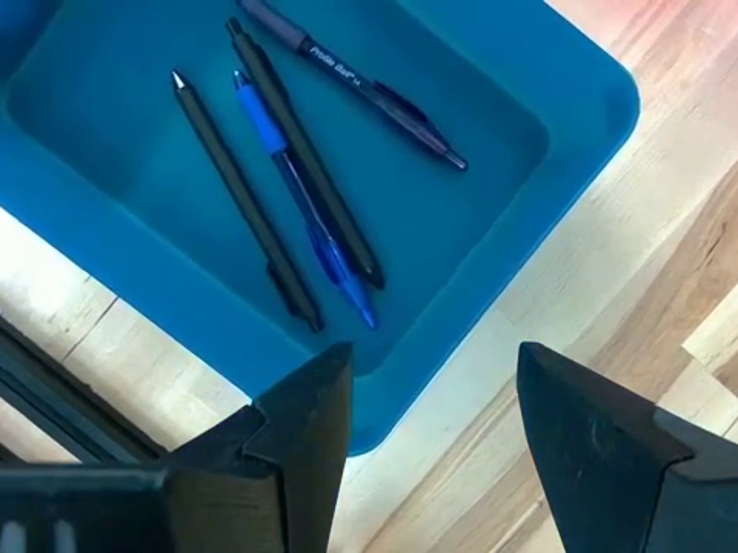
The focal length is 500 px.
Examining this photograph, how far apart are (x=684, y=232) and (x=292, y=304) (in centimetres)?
20.4

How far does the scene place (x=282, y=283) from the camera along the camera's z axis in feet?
0.828

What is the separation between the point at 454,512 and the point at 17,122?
302 mm

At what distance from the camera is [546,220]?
19.7cm

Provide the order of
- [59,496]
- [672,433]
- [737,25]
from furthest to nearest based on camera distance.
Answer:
1. [737,25]
2. [672,433]
3. [59,496]

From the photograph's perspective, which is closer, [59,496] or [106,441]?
[59,496]

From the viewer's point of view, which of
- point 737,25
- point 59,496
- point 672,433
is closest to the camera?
point 59,496

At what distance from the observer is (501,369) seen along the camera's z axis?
256 millimetres

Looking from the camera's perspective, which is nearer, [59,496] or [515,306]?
[59,496]

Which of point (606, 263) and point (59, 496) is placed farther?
point (606, 263)

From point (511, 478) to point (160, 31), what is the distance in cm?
29.0

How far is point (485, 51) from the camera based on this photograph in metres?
0.236

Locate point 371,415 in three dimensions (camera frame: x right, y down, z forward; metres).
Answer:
(0.001, 0.060, 0.214)

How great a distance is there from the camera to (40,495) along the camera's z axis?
0.119 feet

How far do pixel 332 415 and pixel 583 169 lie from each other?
163 millimetres

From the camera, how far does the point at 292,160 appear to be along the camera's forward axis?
0.248 meters

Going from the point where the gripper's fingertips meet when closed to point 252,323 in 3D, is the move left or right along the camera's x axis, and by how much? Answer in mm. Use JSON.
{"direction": "left", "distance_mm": 75}

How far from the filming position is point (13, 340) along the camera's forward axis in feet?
0.878

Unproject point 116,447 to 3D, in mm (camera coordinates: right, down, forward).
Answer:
(-129, 88, 260)

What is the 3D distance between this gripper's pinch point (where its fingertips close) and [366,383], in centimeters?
14.9

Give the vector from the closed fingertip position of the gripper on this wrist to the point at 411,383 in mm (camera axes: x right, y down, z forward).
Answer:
(1, 24, 96)

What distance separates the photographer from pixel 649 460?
0.060 meters

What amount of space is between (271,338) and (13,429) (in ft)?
0.482

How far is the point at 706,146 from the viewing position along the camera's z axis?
24.3 centimetres

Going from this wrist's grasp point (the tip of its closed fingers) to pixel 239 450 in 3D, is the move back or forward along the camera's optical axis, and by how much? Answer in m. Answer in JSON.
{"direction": "back", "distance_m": 0.047}

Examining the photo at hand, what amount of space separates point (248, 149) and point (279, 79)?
0.125 ft

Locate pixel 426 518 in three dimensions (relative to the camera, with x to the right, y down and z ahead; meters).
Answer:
(0.031, 0.130, 0.264)
